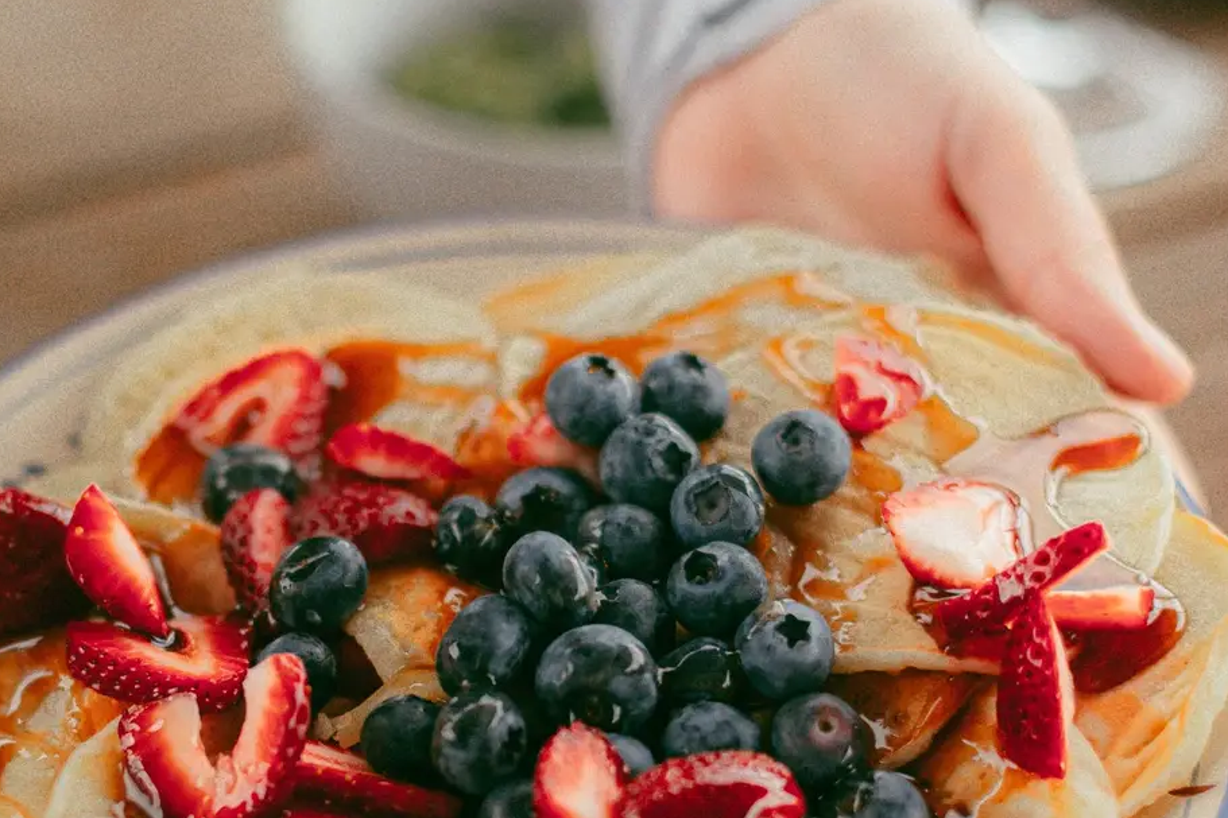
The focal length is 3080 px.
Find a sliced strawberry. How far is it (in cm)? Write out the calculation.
Pixel: (231, 775)
Endpoints: (139, 794), (309, 706)
Apparent span = sqrt((309 - 139)^2 + (794 - 706)^2) = 191 px
Actual span ≈ 3.4 cm
Depth = focal length * actual span / apparent span = 3080 * 3.4 / 191 = 54.8 cm
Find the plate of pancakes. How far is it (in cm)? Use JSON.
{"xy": [503, 782], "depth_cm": 54.6}
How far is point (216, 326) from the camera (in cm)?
67.4
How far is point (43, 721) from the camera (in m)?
0.578
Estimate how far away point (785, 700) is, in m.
0.557
